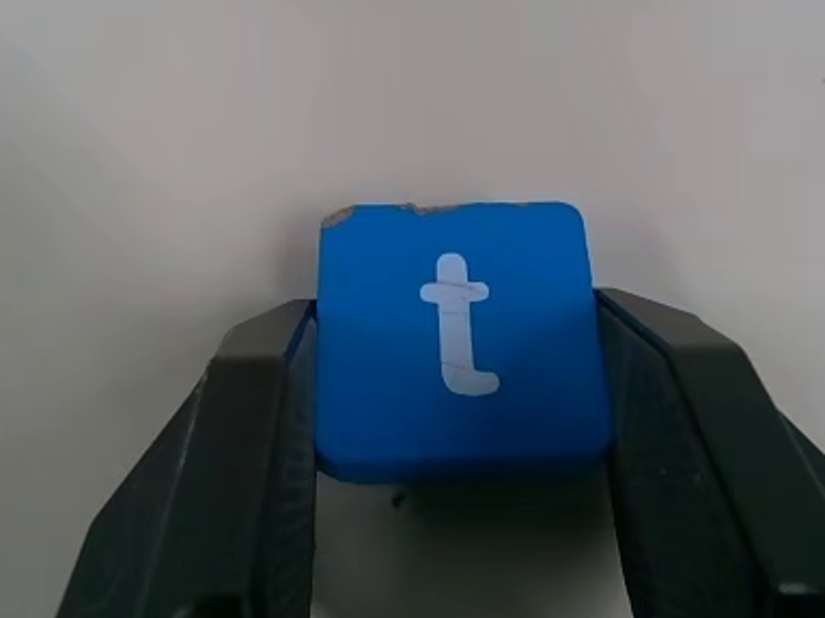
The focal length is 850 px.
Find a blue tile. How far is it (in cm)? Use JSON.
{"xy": [459, 347], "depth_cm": 9.3}
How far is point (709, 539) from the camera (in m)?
0.065
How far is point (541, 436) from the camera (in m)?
0.089
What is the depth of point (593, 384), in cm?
9.1
